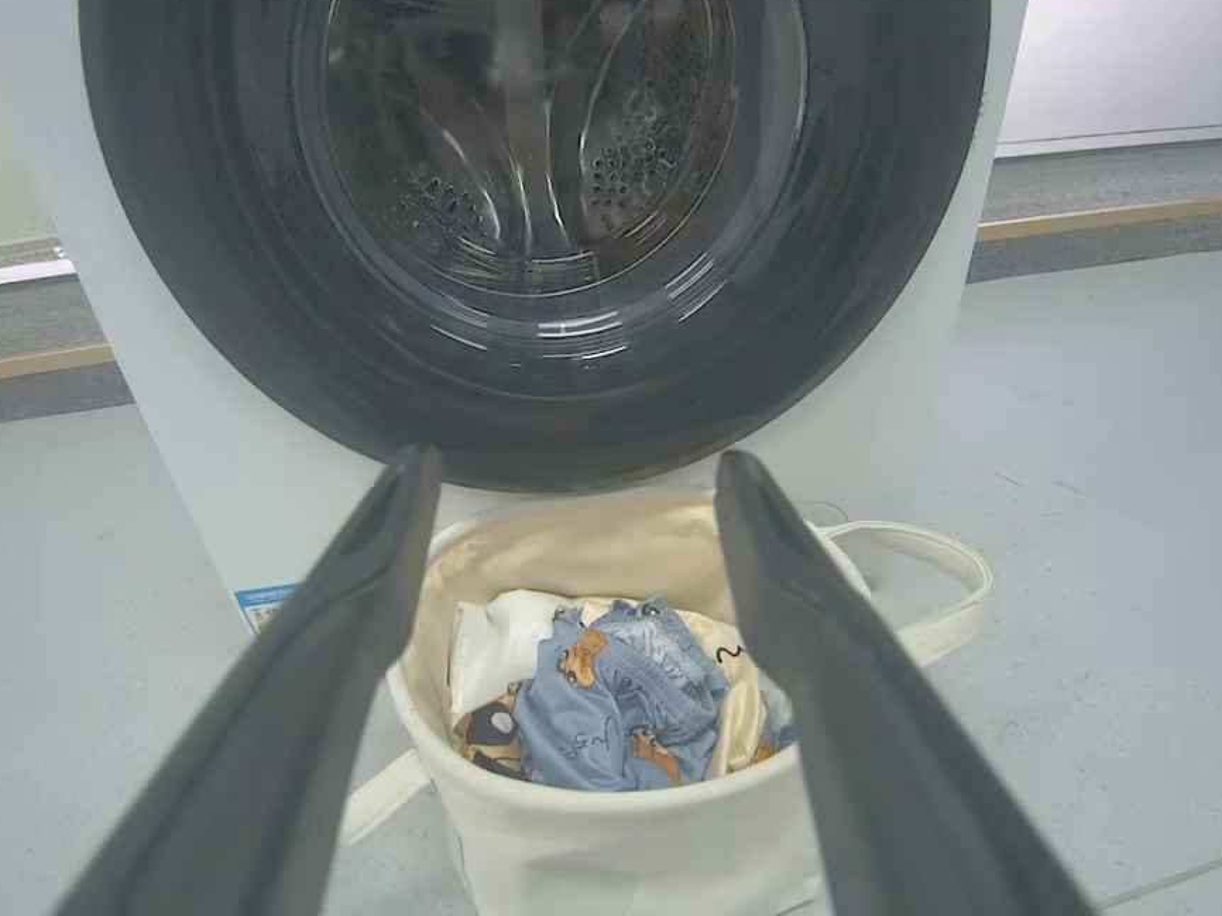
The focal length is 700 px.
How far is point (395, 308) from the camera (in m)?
0.46
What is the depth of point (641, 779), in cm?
37.7
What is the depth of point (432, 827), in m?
0.52
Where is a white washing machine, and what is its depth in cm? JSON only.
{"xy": [508, 165], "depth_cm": 48.0}
